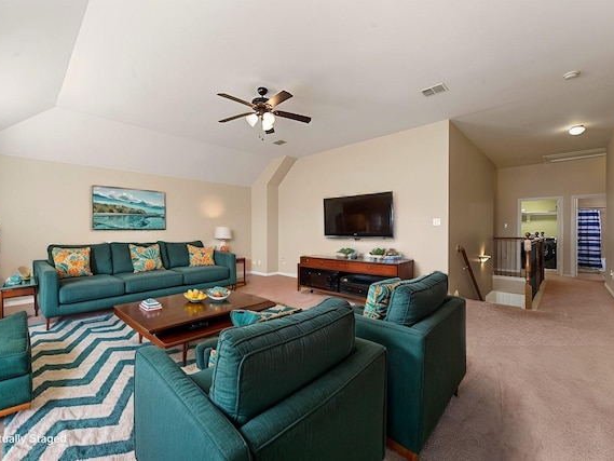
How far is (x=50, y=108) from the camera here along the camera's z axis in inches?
149

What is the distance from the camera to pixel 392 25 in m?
2.27

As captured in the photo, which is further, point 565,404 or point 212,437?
point 565,404

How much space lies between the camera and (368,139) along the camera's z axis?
523 cm

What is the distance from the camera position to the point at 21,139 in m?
4.09

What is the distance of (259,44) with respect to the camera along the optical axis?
8.28ft

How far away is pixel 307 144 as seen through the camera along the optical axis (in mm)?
5528

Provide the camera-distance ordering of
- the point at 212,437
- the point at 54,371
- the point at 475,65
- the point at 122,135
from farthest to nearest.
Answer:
1. the point at 122,135
2. the point at 475,65
3. the point at 54,371
4. the point at 212,437

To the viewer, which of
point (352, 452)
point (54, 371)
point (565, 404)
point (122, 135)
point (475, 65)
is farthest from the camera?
point (122, 135)

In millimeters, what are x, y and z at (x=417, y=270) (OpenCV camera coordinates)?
(1778, 640, 4669)

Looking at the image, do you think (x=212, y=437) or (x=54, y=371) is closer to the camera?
(x=212, y=437)

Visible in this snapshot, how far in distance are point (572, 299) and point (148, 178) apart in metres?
7.45

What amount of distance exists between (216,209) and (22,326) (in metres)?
4.48

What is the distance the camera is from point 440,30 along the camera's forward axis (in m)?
2.32

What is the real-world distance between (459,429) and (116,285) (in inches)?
159

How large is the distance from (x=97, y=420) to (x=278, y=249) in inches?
211

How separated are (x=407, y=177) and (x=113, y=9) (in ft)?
13.4

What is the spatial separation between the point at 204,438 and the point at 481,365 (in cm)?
243

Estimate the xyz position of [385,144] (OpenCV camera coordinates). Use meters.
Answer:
(1.36, -1.49, 5.01)

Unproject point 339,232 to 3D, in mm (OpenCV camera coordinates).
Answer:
(628, 39, 5566)

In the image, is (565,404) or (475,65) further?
(475,65)

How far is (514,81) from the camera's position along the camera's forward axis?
313cm

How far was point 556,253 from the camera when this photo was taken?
7.08 metres
